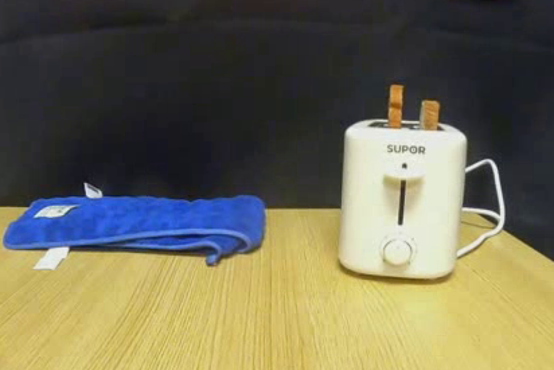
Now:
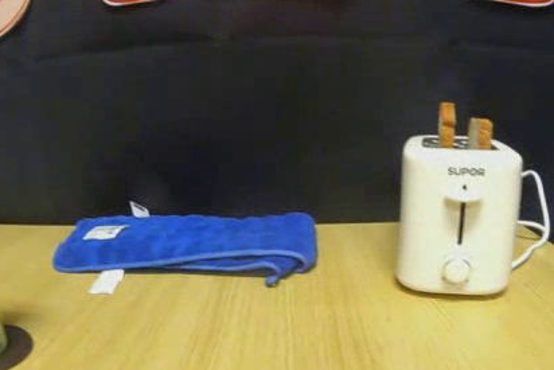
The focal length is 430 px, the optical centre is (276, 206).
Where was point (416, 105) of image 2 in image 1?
[369, 90]
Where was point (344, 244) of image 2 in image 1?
[293, 227]
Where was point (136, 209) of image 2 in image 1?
[90, 190]
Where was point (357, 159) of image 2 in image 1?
[310, 144]
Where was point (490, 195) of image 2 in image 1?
[431, 174]
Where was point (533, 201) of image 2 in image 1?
[488, 189]
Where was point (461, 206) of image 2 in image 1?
[402, 185]
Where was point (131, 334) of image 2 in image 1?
[65, 307]
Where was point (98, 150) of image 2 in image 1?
[54, 131]
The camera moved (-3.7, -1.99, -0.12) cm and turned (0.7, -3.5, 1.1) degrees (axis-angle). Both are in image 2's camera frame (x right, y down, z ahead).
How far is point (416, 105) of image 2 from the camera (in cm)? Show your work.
In image 1: (369, 90)
Lens distortion: too large to triangulate
Estimated depth ≈ 58.9 cm
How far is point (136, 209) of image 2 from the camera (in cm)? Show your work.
In image 1: (90, 190)
Lens distortion: too large to triangulate
Estimated depth ≈ 67.9 cm
